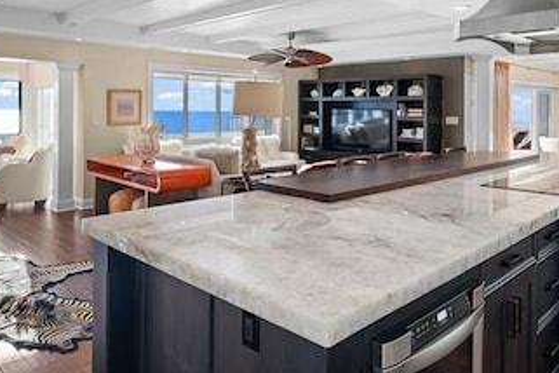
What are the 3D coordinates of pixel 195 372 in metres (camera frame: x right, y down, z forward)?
(-0.26, 0.56, 1.56)

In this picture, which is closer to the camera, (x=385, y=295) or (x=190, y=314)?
(x=385, y=295)

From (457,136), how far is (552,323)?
235 inches

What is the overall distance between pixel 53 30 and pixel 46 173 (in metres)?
1.99

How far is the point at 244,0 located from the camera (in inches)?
179

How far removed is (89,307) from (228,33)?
14.5 ft

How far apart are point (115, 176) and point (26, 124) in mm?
4924

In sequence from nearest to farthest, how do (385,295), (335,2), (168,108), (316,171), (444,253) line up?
(385,295) → (444,253) → (316,171) → (335,2) → (168,108)

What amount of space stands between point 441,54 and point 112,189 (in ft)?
17.4

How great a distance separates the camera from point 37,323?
3079mm

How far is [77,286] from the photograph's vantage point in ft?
12.0

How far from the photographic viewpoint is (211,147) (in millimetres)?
7238

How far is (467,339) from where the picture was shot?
1.51 metres

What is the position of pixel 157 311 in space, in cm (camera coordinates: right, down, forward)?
(-42, 41, 172)

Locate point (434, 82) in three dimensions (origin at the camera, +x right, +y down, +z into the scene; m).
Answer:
(2.59, -1.76, 7.72)

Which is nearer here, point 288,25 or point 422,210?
point 422,210

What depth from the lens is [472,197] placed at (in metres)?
2.35

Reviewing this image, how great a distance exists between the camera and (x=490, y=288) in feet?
5.52

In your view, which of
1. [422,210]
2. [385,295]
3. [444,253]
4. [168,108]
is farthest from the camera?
[168,108]

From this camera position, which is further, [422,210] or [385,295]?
[422,210]

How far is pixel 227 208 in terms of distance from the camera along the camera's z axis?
6.88 feet

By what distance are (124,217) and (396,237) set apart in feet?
3.36

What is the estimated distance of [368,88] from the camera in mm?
8523
